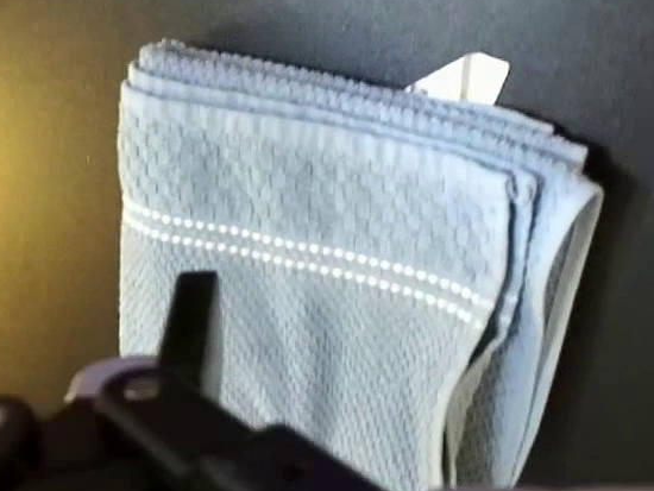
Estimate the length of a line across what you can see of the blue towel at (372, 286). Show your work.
Physical span ≈ 20.9 cm
Edge pixels: (122, 235), (564, 326)
Span in pixels = √((564 − 122)² + (326 − 235)²) = 451 px
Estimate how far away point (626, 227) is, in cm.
34.6
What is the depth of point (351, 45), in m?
0.381
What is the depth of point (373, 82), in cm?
38.0
